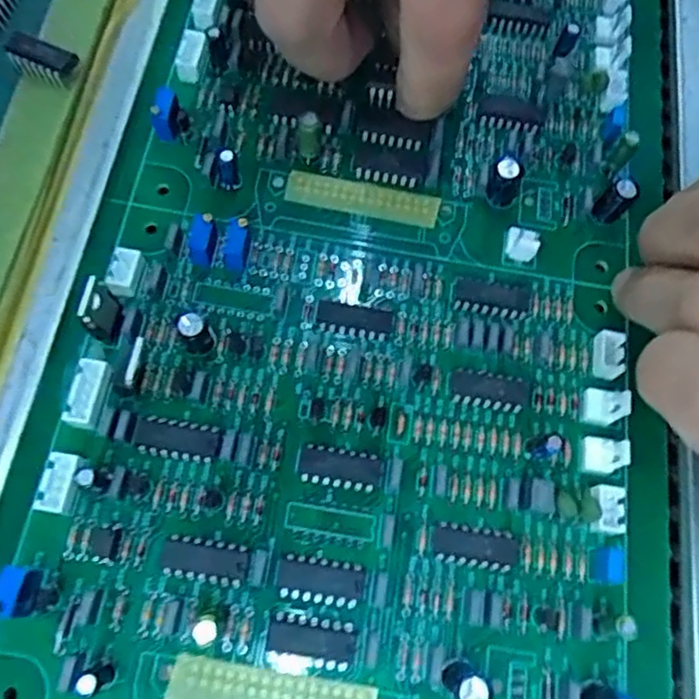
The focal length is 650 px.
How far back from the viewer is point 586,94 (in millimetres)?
196

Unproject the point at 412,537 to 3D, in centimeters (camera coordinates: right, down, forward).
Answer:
(1.5, 4.3, 15.0)

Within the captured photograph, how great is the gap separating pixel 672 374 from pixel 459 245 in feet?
0.24

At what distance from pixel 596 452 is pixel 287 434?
74 mm

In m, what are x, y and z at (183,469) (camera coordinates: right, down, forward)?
(-0.038, 0.028, 0.151)

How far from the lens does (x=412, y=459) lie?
15.7cm

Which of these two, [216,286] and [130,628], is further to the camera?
[216,286]

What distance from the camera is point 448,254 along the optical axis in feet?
0.58

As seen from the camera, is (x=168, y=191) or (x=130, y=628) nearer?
(x=130, y=628)

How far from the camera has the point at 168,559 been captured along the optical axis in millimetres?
142

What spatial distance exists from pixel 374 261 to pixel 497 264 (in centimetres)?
3.4

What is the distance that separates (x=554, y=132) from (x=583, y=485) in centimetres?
10.2

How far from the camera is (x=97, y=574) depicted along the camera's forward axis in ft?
0.47

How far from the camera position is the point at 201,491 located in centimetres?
15.0

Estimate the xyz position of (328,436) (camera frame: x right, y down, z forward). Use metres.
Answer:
(-0.005, 0.021, 0.157)

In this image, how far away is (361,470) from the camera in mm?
152

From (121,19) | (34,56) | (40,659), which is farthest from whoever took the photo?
(121,19)

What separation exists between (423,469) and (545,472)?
0.098 feet

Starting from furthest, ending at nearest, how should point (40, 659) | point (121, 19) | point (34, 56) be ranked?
point (121, 19), point (34, 56), point (40, 659)

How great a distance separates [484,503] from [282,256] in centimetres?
8.0

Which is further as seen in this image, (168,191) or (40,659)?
(168,191)

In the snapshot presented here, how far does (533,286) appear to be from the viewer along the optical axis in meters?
0.17

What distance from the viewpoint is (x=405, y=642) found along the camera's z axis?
143 mm
